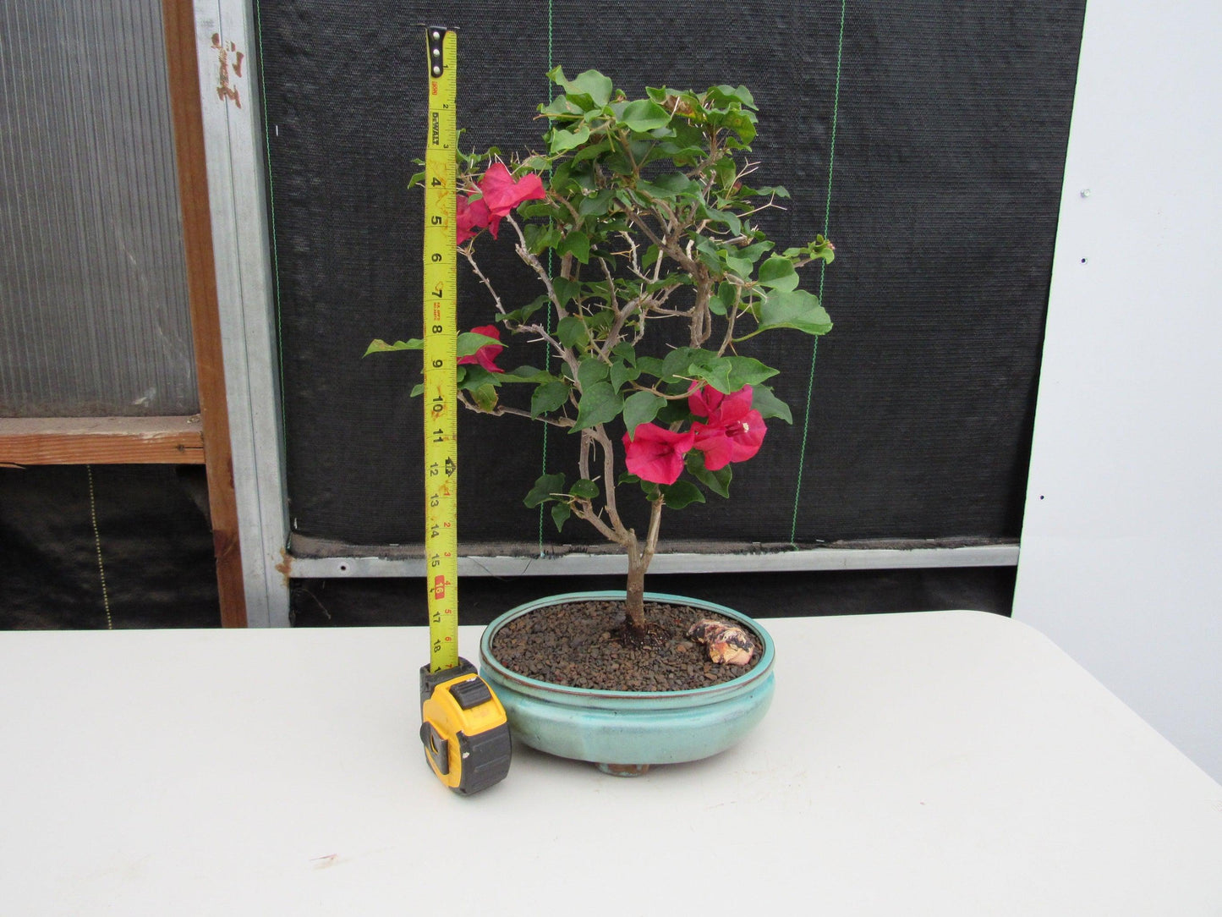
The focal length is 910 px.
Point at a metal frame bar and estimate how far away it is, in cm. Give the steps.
Pixel: (672, 564)
Edges: (291, 564), (1015, 554)
Apparent span = √((1015 − 291)² + (564 − 554)²) = 724 px
Physical span ≈ 89.9 cm
Depth = focal length × physical span / apparent span = 910 × 89.9 / 724 = 113.0 cm
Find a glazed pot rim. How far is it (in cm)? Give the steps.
Pixel: (628, 694)
Edges: (479, 645), (772, 658)
Apparent span = √((772 − 479)² + (658 − 645)²) = 293 px
Physical span ≈ 24.6 cm
Depth = focal length × physical span / apparent span = 910 × 24.6 / 293 = 76.4 cm
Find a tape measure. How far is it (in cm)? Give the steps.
Pixel: (451, 680)
Edges: (433, 26), (457, 790)
Apparent span = √((457 − 433)² + (790 − 26)²) = 764 px
Physical span ≈ 61.0 cm
Depth = focal length × physical span / apparent span = 910 × 61.0 / 764 = 72.7 cm
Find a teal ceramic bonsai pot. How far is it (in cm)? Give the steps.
Pixel: (631, 711)
Edges: (496, 694), (768, 707)
Apparent span = √((768 − 496)² + (707 − 694)²) = 272 px
Physical span ≈ 22.2 cm
Depth = focal length × physical span / apparent span = 910 × 22.2 / 272 = 74.3 cm
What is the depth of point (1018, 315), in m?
1.130
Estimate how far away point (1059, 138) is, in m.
1.087
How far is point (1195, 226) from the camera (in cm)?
111.8
